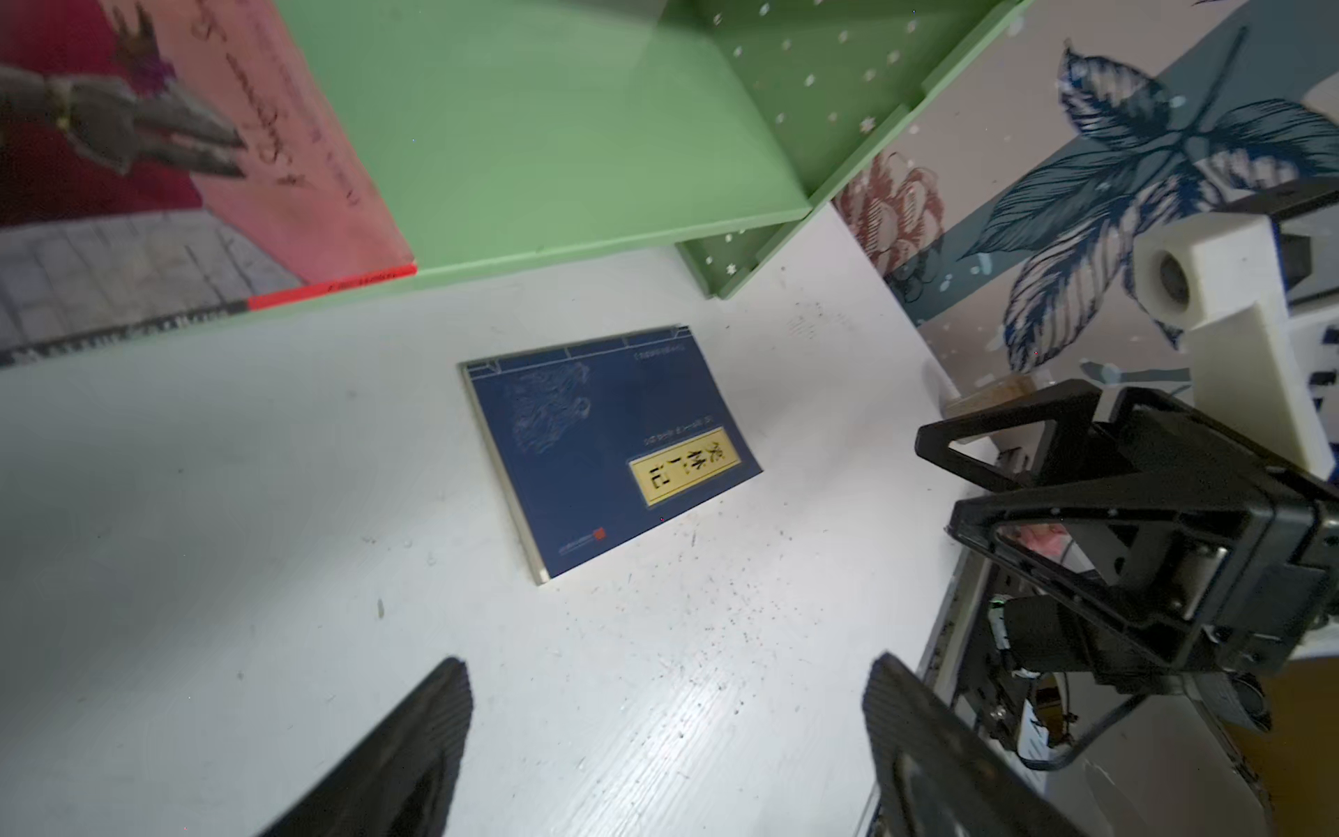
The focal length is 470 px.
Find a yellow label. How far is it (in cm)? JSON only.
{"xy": [671, 469], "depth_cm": 33.1}
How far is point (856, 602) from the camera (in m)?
0.391
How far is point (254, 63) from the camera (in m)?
0.151
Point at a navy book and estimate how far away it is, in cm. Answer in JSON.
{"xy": [616, 443], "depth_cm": 31.7}
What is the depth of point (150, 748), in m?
0.173
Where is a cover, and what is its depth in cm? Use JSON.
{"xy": [192, 201], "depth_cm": 12.9}
